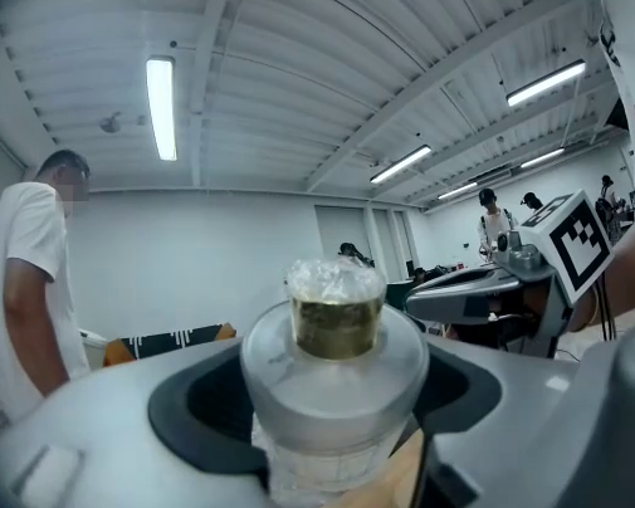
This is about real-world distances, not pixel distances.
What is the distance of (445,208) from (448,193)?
2.388 feet

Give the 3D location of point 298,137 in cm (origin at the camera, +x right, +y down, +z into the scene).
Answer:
(-27.8, -156.5, 230.6)

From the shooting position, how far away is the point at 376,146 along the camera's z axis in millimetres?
2723

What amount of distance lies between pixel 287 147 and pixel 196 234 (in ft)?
6.15

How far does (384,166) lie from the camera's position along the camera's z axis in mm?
3364

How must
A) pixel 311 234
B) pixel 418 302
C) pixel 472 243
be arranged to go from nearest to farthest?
pixel 418 302, pixel 311 234, pixel 472 243

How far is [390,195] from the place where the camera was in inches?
193.64

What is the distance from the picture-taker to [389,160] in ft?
9.86

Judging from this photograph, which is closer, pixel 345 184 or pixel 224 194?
pixel 224 194

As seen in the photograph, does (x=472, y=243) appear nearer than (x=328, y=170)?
No

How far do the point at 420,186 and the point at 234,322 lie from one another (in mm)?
5378

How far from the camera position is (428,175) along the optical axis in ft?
12.76

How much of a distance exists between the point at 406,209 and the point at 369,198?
1.64 m

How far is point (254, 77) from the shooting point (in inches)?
51.11

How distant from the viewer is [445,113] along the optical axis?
1947 millimetres

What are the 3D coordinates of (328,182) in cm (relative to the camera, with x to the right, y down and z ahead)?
(22.4, -150.1, 382.8)

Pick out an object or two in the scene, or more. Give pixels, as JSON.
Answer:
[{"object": "container", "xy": [335, 353]}]

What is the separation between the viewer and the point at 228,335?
214.2 centimetres
